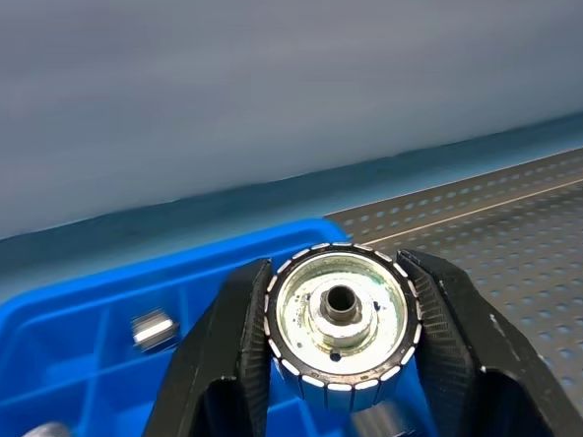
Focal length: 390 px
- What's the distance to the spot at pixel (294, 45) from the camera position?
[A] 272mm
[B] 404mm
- B
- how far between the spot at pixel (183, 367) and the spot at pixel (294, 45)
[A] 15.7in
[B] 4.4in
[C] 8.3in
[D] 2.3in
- A
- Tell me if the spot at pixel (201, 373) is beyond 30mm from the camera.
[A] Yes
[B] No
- A
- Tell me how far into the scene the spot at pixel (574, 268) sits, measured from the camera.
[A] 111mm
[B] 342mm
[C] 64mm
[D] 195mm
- B
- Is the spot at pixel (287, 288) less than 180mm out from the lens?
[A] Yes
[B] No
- A
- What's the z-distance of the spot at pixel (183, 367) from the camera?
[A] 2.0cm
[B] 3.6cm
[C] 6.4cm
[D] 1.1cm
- C
